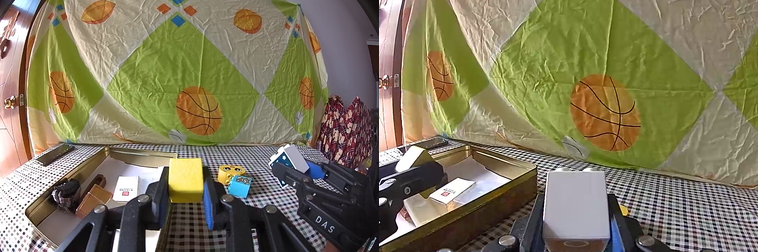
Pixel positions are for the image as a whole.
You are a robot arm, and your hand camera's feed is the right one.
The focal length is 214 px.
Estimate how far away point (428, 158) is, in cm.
13.1
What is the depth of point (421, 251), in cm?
15.5
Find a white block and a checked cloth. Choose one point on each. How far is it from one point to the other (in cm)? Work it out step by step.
White block: at (576, 207), depth ≈ 9.9 cm
Checked cloth: at (728, 235), depth ≈ 24.4 cm
Gap across the image ≈ 26.0 cm
Depth gap = 24.4 - 9.9 = 14.5 cm
Distance = sqrt(gap across the image^2 + depth gap^2) = sqrt(26.0^2 + 14.5^2) = 29.8 cm
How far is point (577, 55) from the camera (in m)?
0.423
